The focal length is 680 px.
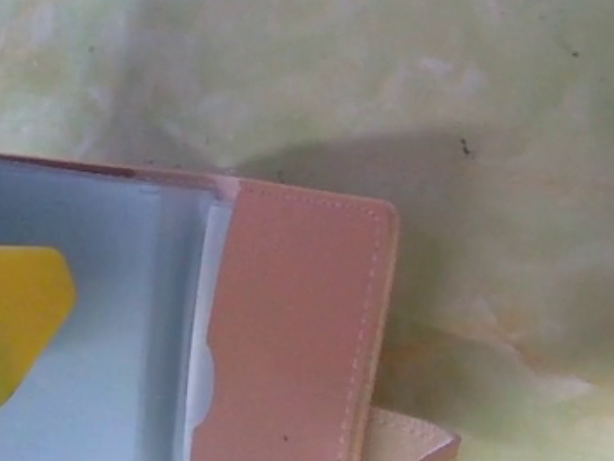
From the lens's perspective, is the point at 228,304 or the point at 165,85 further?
the point at 165,85

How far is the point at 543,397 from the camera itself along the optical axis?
13.7cm

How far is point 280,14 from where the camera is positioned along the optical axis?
0.595 feet

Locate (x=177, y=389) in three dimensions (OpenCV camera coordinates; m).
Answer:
(-0.031, 0.039, 0.171)

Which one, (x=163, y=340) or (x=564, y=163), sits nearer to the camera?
(x=564, y=163)

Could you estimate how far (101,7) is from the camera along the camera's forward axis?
0.226m

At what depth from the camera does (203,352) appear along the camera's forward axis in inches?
6.36

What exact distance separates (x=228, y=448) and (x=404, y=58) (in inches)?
3.93

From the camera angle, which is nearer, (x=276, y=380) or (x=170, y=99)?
(x=276, y=380)

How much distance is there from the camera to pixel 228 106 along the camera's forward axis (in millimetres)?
193

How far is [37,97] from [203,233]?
0.116m

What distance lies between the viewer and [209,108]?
197mm

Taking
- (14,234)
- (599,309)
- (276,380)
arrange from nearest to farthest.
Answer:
(599,309) < (276,380) < (14,234)

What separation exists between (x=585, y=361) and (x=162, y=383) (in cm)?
10.1

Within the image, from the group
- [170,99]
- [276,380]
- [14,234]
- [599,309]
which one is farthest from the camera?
[170,99]

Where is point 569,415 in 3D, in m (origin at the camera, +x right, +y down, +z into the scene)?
(0.054, 0.038, 0.134)

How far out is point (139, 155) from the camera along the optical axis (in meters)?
0.215

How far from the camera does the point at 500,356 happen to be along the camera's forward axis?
5.63 inches

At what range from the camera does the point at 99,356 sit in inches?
6.80

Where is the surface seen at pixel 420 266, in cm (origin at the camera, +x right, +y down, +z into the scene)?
(2.7, 0.8, 15.5)

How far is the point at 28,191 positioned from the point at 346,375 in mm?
88

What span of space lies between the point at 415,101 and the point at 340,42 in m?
0.027
